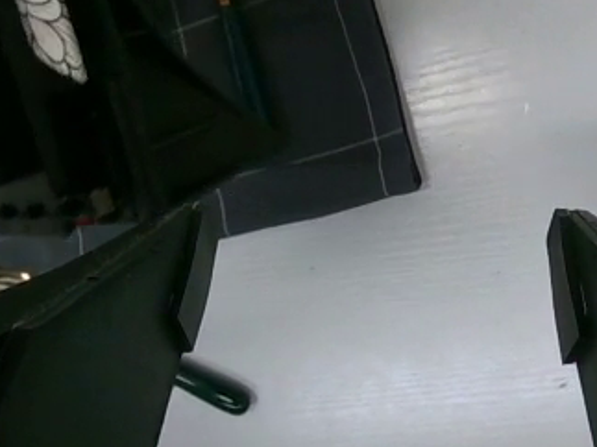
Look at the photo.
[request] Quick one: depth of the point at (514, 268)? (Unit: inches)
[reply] 13.8 inches
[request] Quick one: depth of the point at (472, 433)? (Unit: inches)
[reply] 14.9 inches
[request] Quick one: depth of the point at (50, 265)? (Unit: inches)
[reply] 18.4 inches
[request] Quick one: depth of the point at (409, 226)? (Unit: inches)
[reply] 14.5 inches
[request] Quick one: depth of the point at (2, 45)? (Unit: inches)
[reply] 9.0 inches
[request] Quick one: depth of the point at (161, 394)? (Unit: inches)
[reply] 5.4 inches
